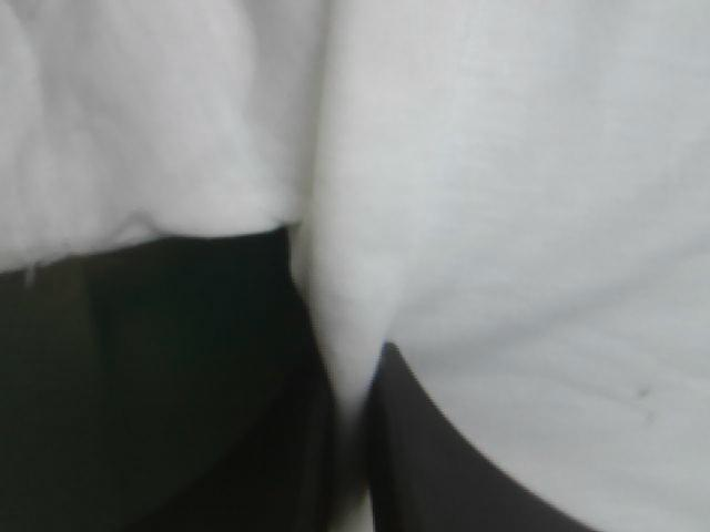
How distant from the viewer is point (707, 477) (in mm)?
138

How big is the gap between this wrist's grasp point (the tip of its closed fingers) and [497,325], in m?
0.034

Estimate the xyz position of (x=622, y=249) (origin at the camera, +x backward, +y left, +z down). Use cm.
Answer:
(-12.4, -6.1, 0.2)

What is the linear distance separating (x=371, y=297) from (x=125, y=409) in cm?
5.9

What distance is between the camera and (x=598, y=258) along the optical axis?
0.124 meters

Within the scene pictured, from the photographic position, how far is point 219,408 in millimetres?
123

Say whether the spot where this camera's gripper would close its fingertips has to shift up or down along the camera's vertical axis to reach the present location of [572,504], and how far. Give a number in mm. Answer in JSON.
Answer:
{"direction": "down", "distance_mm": 34}

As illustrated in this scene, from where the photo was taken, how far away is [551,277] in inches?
4.85

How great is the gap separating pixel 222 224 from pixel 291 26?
40 millimetres

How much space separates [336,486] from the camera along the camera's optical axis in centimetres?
10.7

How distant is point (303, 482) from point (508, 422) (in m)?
0.078

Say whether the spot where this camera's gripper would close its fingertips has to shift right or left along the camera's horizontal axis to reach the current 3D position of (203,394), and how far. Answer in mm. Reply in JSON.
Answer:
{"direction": "left", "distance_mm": 34}

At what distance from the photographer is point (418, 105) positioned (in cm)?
10.8

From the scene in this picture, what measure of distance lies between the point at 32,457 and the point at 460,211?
0.356 ft

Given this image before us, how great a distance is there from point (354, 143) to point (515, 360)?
0.211 ft

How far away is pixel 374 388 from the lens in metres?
0.098

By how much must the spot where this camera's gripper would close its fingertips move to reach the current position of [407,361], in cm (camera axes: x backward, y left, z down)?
(-0.5, -1.1, -0.3)

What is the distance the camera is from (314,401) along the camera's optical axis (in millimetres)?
91

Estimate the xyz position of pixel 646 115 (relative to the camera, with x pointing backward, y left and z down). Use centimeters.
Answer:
(-11.7, -6.2, -2.6)

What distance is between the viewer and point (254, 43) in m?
0.103

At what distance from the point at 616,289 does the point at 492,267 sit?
3.1cm

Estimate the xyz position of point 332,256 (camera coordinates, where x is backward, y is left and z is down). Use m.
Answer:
(-0.112, 0.004, 0.004)
